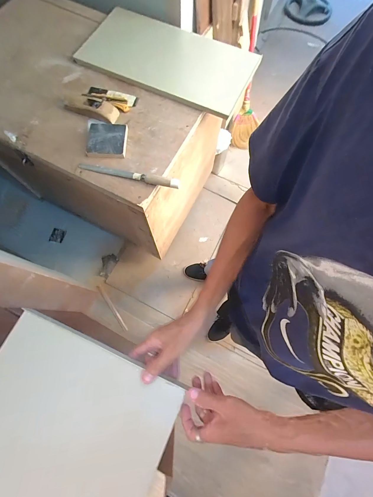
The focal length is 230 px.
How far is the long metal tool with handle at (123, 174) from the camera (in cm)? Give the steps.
Opposite edges: (78, 166), (180, 185)
Real size ≈ 31.8 cm
Size in pixels = √((180 - 78)² + (185 - 166)²) = 104 px
Distance = focal length · real size / size in pixels = 230 · 31.8 / 104 = 70.3 cm
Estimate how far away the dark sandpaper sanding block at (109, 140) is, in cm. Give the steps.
Opposite edges: (86, 140), (127, 140)
Real size ≈ 12.9 cm
Size in pixels = 127 - 86 = 41 px
Distance = focal length · real size / size in pixels = 230 · 12.9 / 41 = 72.4 cm
